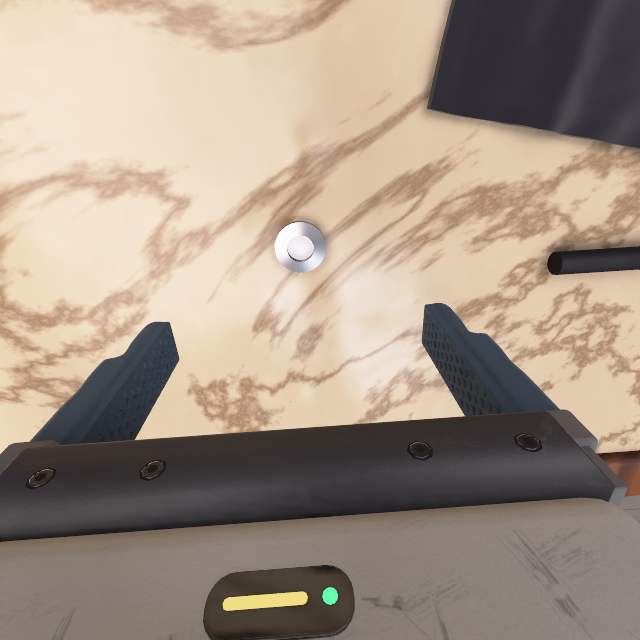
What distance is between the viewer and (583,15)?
8.40 inches

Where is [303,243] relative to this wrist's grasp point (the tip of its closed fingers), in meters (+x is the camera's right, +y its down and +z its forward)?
(-0.003, -0.062, 0.107)

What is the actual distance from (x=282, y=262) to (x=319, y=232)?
0.036m

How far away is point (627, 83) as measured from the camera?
0.232 m

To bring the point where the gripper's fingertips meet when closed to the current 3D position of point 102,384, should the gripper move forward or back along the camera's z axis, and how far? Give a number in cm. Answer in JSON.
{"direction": "back", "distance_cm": 4.8}

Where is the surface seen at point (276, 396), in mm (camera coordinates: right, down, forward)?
(-40, 70, 335)

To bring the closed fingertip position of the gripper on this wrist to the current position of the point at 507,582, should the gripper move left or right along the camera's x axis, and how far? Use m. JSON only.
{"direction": "right", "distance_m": 0.034}

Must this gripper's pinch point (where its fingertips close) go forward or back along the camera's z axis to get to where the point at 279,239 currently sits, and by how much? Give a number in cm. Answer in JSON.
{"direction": "forward", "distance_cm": 10.2}

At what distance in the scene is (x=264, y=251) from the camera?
0.274 m

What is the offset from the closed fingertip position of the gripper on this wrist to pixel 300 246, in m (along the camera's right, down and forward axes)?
(-0.005, -0.060, 0.108)

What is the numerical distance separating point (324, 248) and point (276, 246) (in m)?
0.035

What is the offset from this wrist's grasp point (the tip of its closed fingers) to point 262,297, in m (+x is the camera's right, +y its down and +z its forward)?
(-0.037, -0.023, 0.127)

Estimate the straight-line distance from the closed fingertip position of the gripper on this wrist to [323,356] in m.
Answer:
0.157

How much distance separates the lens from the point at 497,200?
0.265 metres

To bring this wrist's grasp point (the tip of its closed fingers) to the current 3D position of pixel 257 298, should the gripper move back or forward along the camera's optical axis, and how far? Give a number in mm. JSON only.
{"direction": "forward", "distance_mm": 127}

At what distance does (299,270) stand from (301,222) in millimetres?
36

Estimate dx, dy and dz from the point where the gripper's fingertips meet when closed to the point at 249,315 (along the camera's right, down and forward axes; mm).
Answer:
(-48, -9, 134)

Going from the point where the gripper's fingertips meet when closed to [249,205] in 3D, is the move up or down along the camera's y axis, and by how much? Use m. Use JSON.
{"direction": "up", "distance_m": 0.087}

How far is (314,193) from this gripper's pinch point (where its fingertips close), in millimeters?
134

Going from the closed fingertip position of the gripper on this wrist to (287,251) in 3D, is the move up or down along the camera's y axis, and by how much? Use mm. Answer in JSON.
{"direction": "up", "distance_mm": 56}
